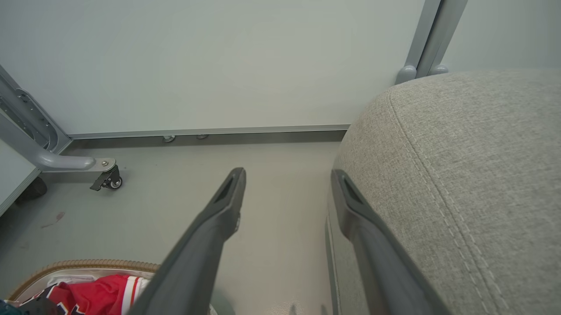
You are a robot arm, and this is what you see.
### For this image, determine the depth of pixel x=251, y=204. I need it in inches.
20.3 inches

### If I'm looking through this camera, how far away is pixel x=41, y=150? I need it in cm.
51.3 centimetres

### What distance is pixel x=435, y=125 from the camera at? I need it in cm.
17.3 centimetres

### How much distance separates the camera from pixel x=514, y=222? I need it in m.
0.110 metres

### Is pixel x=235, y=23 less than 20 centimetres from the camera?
no

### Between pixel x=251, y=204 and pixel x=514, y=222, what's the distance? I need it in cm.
45.7 centimetres

